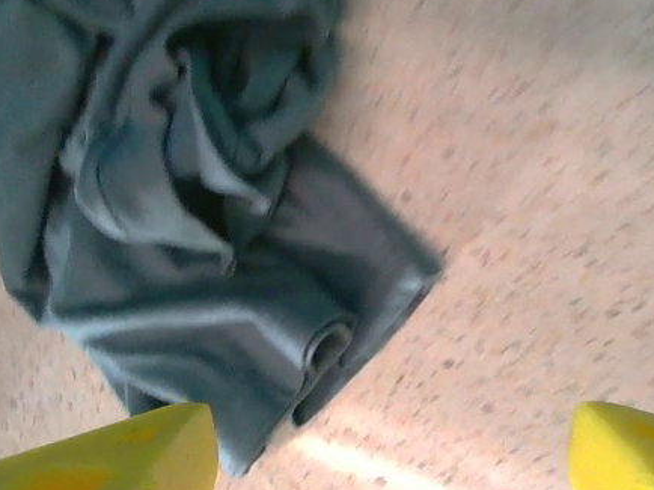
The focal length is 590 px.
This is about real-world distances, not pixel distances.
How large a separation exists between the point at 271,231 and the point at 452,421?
11.7 centimetres

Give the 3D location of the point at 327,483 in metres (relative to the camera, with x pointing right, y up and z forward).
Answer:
(0.001, -0.110, 0.279)

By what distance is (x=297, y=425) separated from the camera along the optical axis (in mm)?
280

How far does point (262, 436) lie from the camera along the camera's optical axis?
246 mm

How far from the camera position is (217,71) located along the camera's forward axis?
23.6 cm

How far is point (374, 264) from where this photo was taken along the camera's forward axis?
259 mm

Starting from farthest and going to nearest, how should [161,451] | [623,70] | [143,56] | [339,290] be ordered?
[339,290], [143,56], [623,70], [161,451]

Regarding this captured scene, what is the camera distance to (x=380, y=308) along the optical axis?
25.9cm

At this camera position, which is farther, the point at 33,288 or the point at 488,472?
the point at 33,288

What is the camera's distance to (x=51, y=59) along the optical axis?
0.268 metres

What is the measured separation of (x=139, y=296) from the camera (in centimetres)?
28.2

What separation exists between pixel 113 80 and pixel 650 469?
0.242 metres

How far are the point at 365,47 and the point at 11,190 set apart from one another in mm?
182

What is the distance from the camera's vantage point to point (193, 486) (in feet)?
0.293

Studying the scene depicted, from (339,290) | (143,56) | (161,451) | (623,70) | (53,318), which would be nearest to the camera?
(161,451)

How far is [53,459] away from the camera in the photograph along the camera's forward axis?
0.077 metres

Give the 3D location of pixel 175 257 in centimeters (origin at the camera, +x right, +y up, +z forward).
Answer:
(-7.0, -0.5, 28.4)

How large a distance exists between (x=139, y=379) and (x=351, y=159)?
139mm

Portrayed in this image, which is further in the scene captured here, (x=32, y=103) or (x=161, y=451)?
(x=32, y=103)

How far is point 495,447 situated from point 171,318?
14.9cm

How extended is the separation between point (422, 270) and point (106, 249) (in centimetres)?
15.0

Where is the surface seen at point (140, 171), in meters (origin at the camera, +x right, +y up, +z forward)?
(-0.068, 0.027, 0.222)

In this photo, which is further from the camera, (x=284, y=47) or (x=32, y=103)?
(x=32, y=103)
